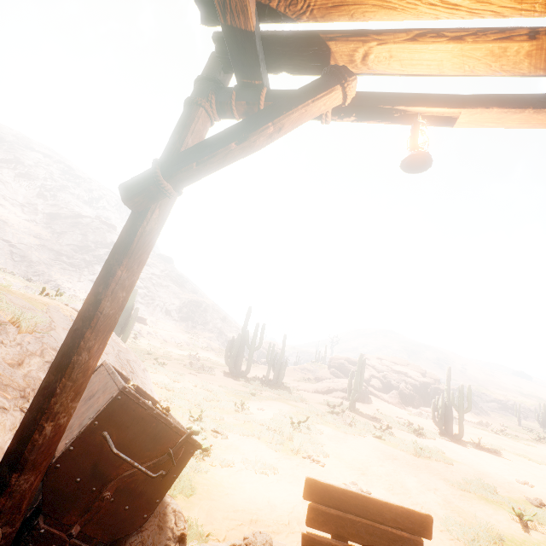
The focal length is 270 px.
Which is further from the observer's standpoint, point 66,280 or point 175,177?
point 66,280

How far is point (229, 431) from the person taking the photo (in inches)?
309

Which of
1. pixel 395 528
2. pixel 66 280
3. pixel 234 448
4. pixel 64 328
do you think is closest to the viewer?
pixel 395 528

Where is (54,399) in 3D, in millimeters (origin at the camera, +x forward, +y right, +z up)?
(1924, -1542, -893)

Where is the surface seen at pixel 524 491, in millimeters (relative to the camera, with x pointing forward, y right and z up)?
(8531, 7851, -6838)

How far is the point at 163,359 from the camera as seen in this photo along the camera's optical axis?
21109mm

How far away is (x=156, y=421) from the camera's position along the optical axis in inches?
100

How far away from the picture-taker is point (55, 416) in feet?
6.38

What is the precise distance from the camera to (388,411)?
20891 mm

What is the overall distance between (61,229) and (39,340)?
60864 millimetres

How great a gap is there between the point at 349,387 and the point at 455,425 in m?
11.9

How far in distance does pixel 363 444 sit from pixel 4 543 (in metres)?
10.3

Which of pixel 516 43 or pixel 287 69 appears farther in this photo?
pixel 287 69

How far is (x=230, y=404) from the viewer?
1088cm

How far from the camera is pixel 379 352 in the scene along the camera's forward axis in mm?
78875

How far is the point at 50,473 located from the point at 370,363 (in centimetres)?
3292

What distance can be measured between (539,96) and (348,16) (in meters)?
1.64

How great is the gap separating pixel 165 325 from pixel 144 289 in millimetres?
9404

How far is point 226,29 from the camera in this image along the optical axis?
7.30 ft

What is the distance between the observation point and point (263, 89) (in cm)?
259

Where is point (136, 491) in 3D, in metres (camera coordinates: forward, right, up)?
(2.39, -1.20, -1.91)

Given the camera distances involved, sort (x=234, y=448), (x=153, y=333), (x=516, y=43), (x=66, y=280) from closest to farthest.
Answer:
(x=516, y=43)
(x=234, y=448)
(x=153, y=333)
(x=66, y=280)

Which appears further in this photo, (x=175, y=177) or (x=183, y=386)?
(x=183, y=386)
